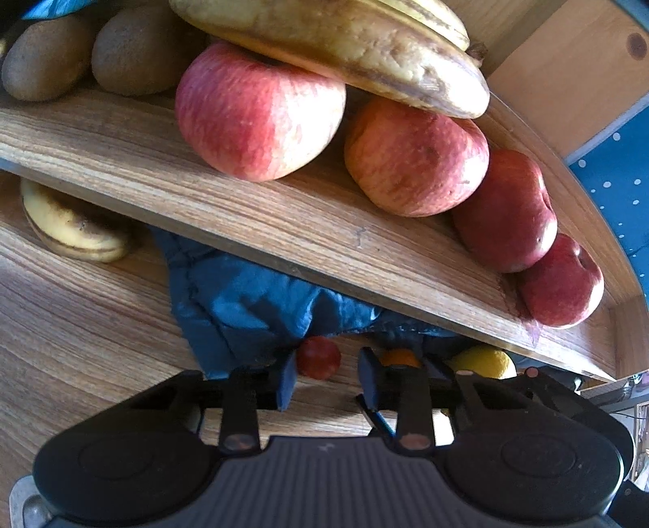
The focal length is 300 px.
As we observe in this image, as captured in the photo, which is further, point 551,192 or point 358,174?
point 551,192

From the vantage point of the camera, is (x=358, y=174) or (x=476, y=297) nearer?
(x=358, y=174)

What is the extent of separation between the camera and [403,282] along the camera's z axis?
0.13 m

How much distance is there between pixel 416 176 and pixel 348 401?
0.423 feet

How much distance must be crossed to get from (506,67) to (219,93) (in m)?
0.15

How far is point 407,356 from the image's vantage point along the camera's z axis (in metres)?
0.17

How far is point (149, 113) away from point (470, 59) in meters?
0.14

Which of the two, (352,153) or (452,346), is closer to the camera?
(352,153)

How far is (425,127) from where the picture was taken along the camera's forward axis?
0.10 m

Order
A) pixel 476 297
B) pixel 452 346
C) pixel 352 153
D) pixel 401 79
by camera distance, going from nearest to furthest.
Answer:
pixel 401 79 → pixel 352 153 → pixel 476 297 → pixel 452 346

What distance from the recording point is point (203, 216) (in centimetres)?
10.5

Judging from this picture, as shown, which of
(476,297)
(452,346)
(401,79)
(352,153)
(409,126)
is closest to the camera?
(401,79)

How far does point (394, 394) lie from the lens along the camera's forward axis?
9.4cm

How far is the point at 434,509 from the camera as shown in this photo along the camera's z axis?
39 millimetres

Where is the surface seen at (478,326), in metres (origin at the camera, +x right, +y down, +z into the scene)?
(0.081, 0.024, 0.145)

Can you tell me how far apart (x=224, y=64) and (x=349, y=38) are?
4.0cm

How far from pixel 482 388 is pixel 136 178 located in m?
0.14

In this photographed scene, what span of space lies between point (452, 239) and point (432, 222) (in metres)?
0.02

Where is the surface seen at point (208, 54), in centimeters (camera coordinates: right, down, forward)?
(-3.8, -7.3, 7.1)

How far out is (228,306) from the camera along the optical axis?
0.13m

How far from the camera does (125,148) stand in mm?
97

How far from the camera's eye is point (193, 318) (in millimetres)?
138

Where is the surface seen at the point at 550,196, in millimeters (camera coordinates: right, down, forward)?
(162, -61, 168)
